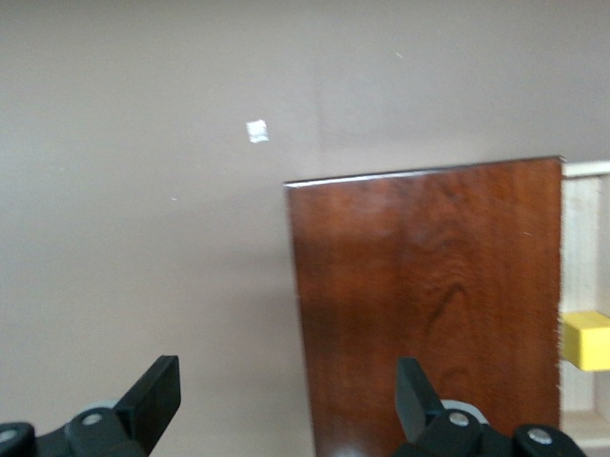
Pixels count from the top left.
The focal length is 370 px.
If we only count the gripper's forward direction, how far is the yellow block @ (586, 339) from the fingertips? About 0.237 m
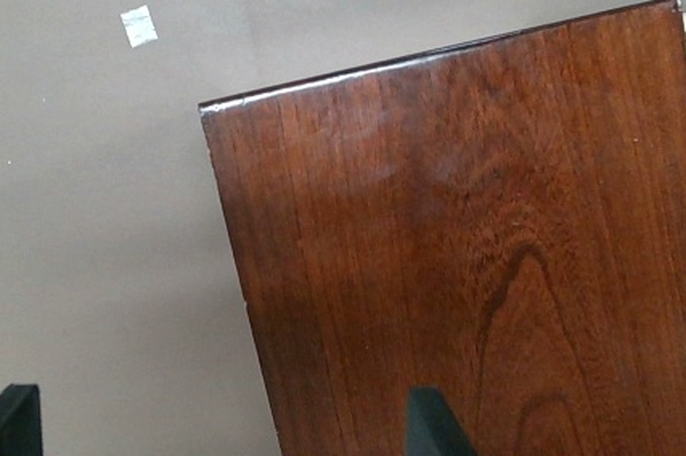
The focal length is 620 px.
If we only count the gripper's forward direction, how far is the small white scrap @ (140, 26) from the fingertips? About 0.379 m
